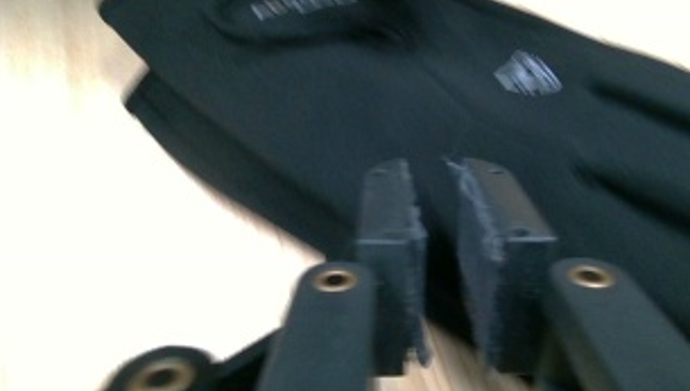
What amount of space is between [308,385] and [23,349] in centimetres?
11.8

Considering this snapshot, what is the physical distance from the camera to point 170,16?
0.189 m

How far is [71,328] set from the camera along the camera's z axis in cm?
14.1

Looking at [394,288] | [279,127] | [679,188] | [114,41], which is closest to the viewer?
[394,288]

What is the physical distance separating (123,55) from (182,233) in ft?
0.268

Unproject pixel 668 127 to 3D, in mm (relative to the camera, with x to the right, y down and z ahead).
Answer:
(102, -21, 145)

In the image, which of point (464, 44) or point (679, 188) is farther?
point (464, 44)

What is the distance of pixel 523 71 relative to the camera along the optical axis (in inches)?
6.46

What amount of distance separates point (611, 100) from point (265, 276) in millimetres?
125

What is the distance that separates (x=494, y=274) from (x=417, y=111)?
0.094 metres

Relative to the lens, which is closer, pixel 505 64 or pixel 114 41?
pixel 505 64

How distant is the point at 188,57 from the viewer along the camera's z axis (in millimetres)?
177

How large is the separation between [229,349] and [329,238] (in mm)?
38

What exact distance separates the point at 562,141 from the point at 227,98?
0.355 ft

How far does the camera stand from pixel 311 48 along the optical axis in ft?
0.585

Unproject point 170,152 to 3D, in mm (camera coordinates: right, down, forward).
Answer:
(-54, -14, 159)

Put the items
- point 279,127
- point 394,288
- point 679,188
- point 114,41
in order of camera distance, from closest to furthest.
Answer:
point 394,288
point 679,188
point 279,127
point 114,41

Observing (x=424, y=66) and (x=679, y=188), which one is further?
(x=424, y=66)

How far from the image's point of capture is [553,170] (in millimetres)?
134

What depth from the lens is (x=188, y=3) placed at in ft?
0.635

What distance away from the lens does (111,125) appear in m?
0.173

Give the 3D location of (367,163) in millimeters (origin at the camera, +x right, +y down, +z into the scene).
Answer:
(7, -9, 144)

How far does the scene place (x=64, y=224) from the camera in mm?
157
